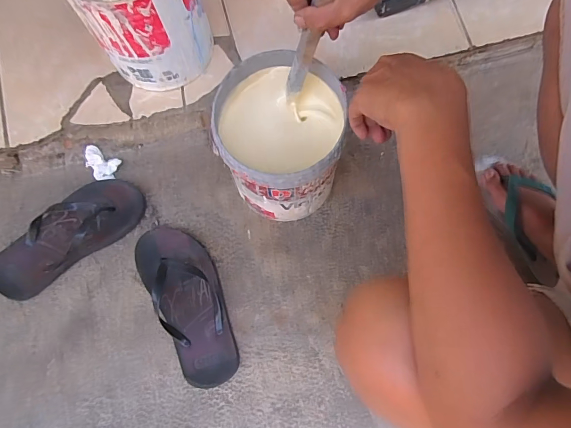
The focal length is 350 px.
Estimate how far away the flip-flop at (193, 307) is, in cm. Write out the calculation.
Endpoints: (157, 225), (226, 382)
Actual span ≈ 27.5 cm
Span in the image = √((226 − 157)² + (382 − 225)²) = 171 px
Distance from the camera = focal length × actual span / span in the image = 350 × 27.5 / 171 = 56.3 cm
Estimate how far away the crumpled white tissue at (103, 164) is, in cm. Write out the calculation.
Endpoints: (85, 163), (121, 163)
Actual span ≈ 6.4 cm
Span in the image = 121 − 85 = 36 px
Distance from the camera = focal length × actual span / span in the image = 350 × 6.4 / 36 = 62.2 cm
